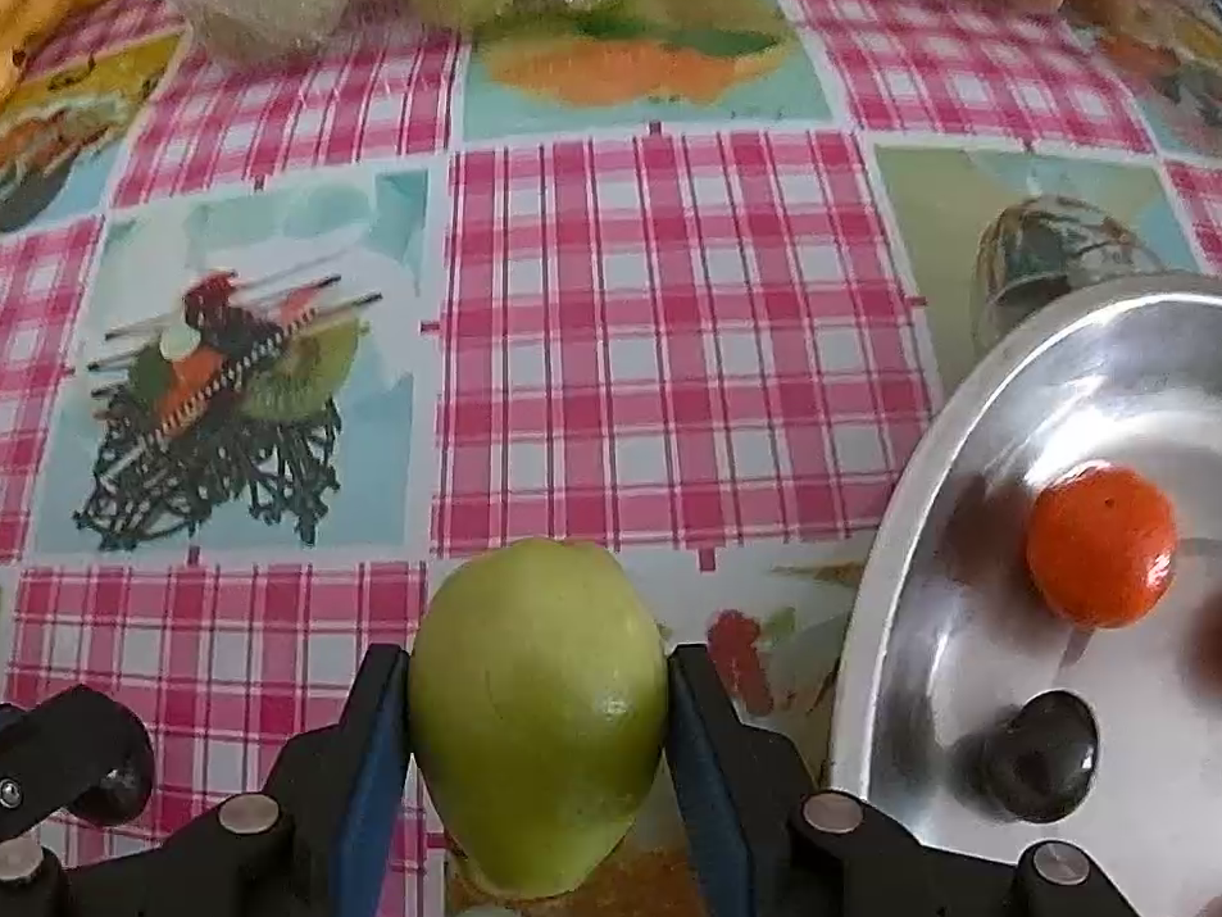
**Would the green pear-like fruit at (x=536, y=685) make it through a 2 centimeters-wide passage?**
no

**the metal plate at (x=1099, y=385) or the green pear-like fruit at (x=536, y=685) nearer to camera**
That would be the green pear-like fruit.

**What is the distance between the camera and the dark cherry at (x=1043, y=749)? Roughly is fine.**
About 12 centimeters.

